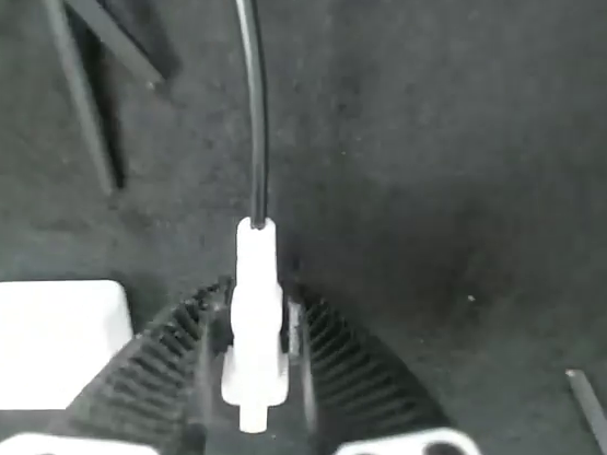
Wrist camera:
What's the depth of the white outlet block near <31, 342> in this frame (m)? Roughly is fine. 0.14m
What's the depth of the white two-prong plug near <256, 322> in this frame (m)? Roughly is fine. 0.12m
What's the depth of the spot at pixel <232, 172> in this frame (m)? Roughly is fine. 0.12m
What's the depth of the spot at pixel <313, 66> in this frame (m)? Roughly is fine. 0.11m
What's the depth of the spot at pixel <540, 170> in this frame (m)? Roughly is fine. 0.12m
